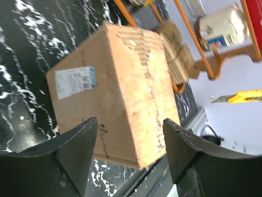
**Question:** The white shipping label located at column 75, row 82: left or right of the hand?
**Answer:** Left.

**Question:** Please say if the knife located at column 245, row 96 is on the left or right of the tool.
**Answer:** Right.

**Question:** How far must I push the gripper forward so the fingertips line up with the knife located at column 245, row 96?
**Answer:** 47 mm.

